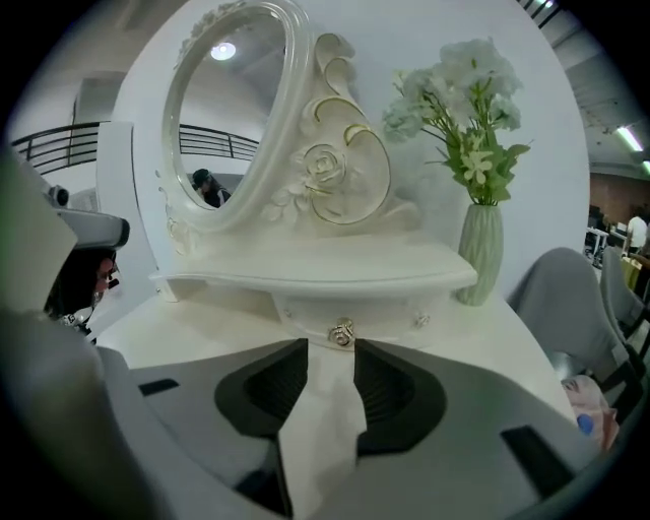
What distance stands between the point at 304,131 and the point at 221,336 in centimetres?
32.6

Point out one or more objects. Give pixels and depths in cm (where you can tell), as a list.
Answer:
- little gold knob (343, 331)
- curved shelf (335, 272): 11.4 cm
- small drawer (386, 313)
- mirror (229, 122)

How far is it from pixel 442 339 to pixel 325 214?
0.216m

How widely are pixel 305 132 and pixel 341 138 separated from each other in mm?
53

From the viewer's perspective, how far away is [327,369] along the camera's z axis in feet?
0.457

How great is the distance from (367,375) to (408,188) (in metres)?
0.199

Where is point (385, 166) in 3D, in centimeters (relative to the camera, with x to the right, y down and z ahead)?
(7.1, -11.5, 16.2)

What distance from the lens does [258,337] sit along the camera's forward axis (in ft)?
0.625

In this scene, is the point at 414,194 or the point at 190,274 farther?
the point at 190,274

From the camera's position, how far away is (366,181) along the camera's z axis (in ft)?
0.580

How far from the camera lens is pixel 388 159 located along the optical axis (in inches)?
6.22

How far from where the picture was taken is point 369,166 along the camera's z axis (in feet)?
0.552

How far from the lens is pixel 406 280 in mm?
88

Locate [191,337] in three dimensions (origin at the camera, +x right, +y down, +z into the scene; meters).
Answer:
(-0.234, 0.133, 0.198)

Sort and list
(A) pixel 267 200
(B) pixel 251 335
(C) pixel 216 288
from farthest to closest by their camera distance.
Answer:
(C) pixel 216 288 → (A) pixel 267 200 → (B) pixel 251 335

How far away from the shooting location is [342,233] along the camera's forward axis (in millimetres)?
218

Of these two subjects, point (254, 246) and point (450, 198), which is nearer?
point (450, 198)

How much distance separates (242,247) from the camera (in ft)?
0.982
